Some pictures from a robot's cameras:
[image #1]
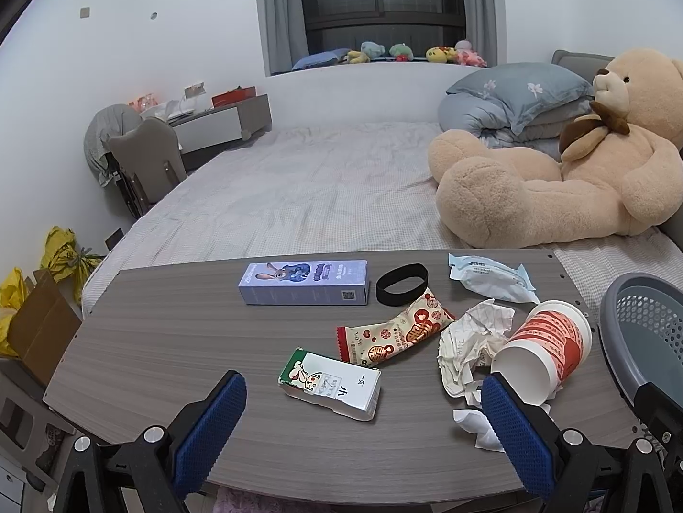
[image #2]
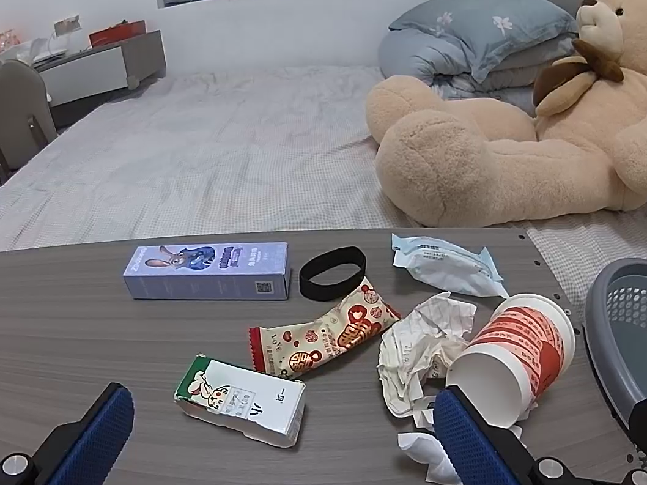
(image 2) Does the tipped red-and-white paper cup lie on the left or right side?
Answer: right
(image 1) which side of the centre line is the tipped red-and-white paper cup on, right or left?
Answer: right
